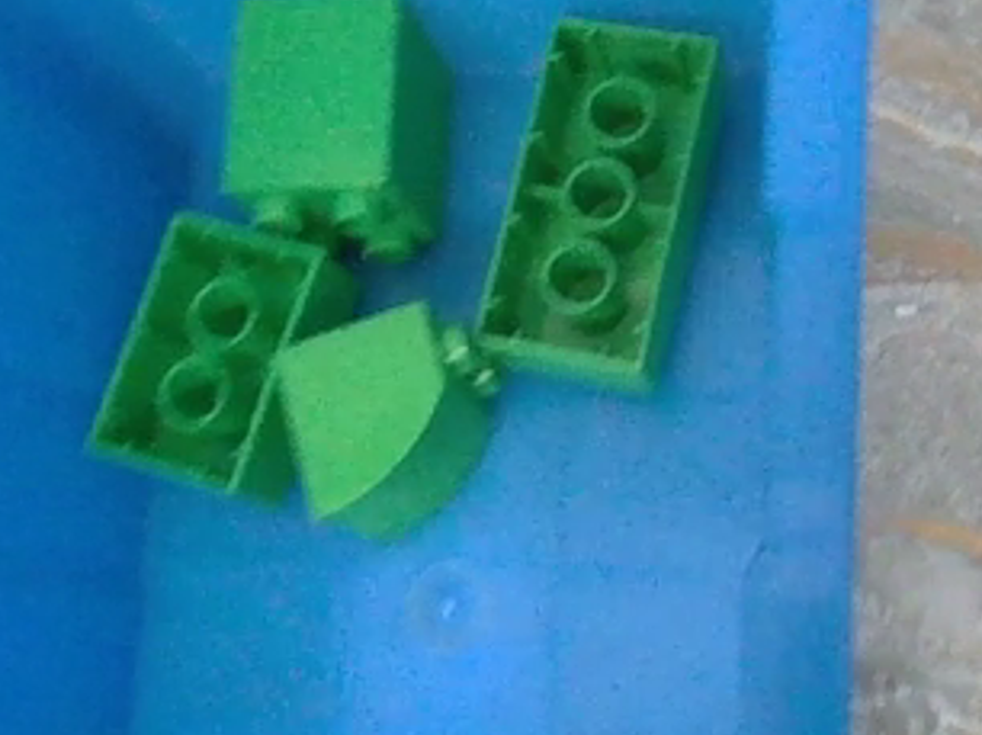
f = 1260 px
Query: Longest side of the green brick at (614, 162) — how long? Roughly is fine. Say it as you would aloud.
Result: six centimetres
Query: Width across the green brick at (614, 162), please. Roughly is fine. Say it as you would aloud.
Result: three centimetres
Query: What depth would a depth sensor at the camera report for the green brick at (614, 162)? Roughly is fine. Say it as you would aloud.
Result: twenty-two centimetres
